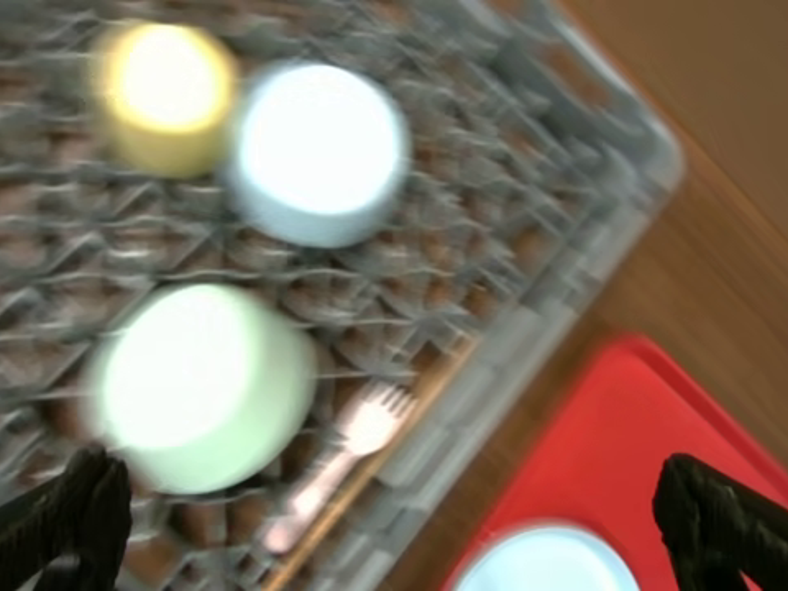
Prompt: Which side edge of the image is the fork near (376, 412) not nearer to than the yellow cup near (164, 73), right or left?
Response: left

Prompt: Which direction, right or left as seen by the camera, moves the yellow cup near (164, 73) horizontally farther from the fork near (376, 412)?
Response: left

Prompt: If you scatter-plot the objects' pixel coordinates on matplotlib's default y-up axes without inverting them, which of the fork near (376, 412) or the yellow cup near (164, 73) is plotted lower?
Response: the yellow cup

